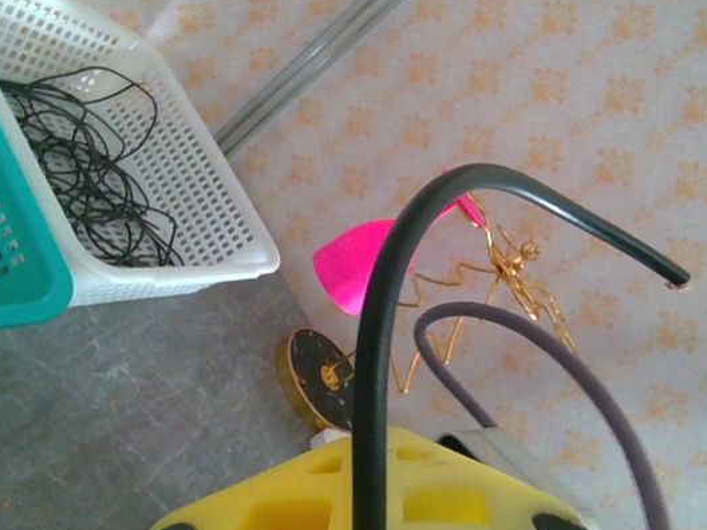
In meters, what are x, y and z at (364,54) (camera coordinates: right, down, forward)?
(0.018, -0.328, 0.816)

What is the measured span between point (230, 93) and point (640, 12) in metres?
0.59

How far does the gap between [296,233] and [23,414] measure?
1.756ft

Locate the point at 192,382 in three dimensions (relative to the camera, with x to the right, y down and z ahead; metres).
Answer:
(-0.159, 0.116, 0.526)

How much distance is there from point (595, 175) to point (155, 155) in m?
0.56

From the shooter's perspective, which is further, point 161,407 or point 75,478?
point 161,407

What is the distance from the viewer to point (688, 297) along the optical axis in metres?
0.64

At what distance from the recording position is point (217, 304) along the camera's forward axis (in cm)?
63.1

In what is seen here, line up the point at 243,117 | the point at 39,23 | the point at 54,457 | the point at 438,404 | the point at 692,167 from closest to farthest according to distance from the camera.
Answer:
the point at 54,457, the point at 39,23, the point at 692,167, the point at 438,404, the point at 243,117

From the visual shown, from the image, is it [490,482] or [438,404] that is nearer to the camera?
[490,482]

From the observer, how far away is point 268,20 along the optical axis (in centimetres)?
73.8

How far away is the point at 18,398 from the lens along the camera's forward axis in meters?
0.38

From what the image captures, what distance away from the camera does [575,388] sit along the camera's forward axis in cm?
69.0

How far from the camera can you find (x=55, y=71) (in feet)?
1.95

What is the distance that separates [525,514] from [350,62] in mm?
842

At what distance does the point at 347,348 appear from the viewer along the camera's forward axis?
81.7cm

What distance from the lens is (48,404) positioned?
39.7cm

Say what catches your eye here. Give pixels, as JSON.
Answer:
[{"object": "black cable", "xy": [382, 315]}]
